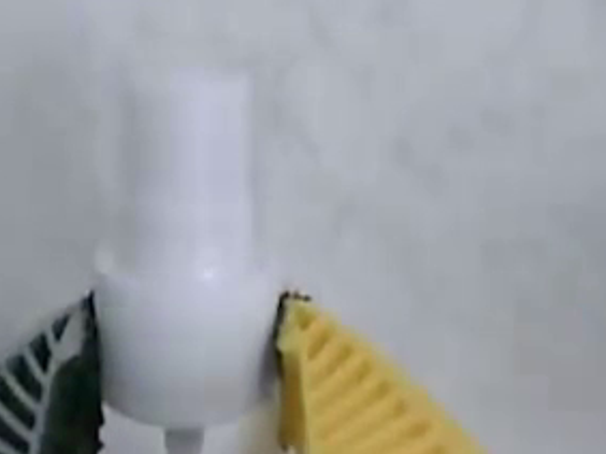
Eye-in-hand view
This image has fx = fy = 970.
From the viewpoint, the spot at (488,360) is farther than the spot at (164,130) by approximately 5.0 centimetres.
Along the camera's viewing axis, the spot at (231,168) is 12.1 centimetres out.
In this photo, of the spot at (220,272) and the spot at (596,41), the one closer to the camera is the spot at (220,272).
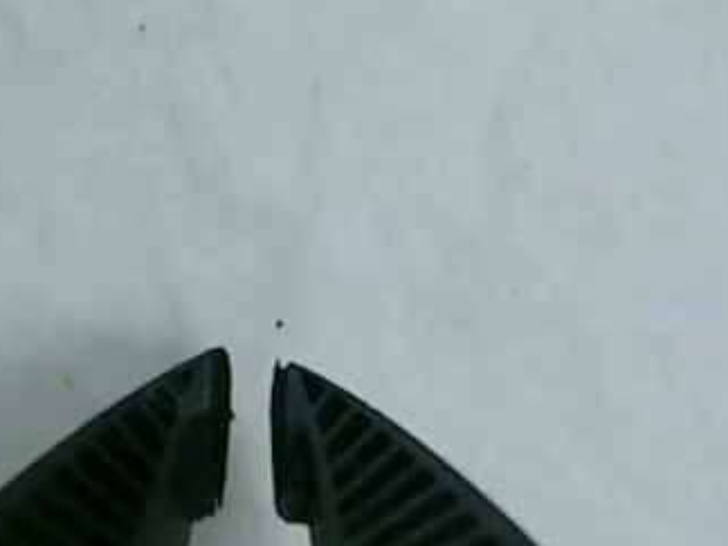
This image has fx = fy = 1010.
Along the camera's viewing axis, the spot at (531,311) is 19.1 centimetres out.
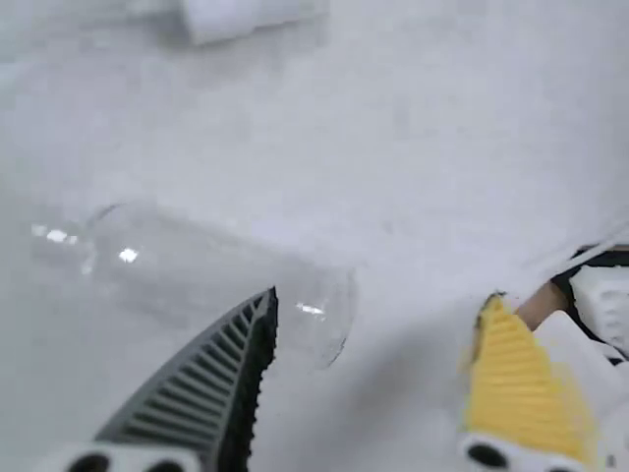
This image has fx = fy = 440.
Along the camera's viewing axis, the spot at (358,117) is 16.6 centimetres out.
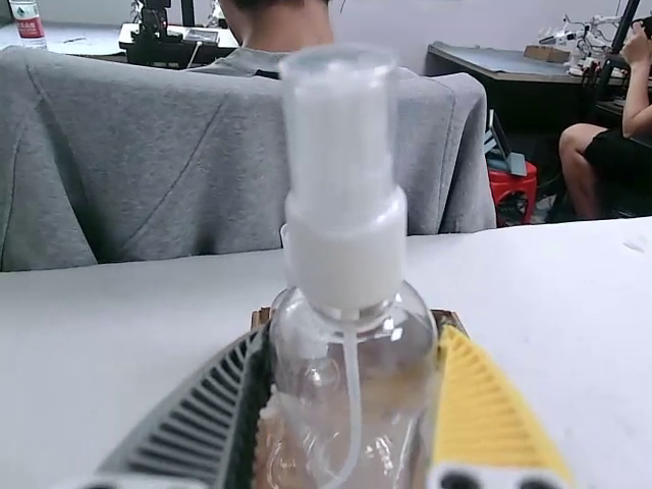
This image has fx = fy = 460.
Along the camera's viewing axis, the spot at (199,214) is 46.5 centimetres out.
